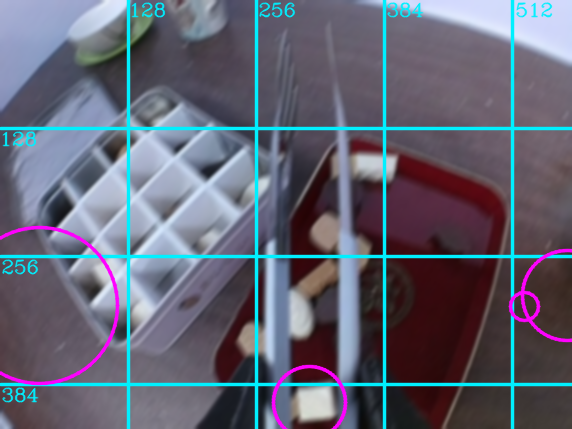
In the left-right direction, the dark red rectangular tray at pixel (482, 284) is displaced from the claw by 5 inches to the right.
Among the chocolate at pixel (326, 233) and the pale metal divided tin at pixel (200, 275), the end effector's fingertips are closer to the pale metal divided tin.
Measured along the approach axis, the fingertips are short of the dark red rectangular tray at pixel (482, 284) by 5 inches.
